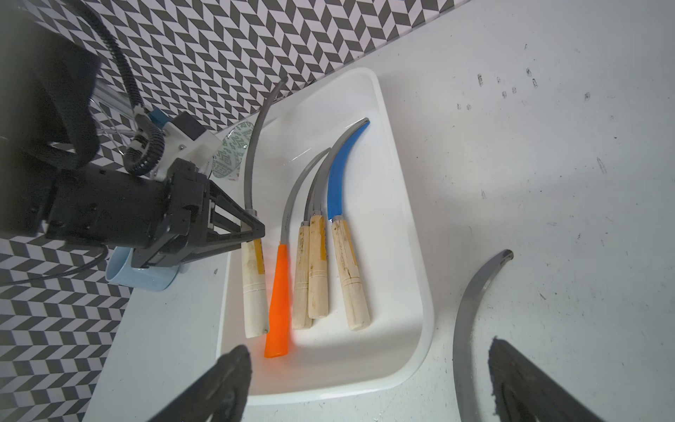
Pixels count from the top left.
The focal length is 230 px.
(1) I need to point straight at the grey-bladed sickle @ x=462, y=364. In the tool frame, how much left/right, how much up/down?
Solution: Move the gripper 9.4 cm to the right and 10.8 cm down.
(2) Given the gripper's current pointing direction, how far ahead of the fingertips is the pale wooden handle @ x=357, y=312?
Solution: Around 12.1 cm forward.
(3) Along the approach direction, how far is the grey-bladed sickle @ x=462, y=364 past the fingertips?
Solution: Roughly 6.9 cm.
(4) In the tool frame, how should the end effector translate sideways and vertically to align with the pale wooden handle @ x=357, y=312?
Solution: To line the gripper up with the pale wooden handle @ x=357, y=312 in its own frame, it should move 0.4 cm to the right and 10.8 cm down.
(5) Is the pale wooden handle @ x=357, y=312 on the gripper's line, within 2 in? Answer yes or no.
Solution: No.
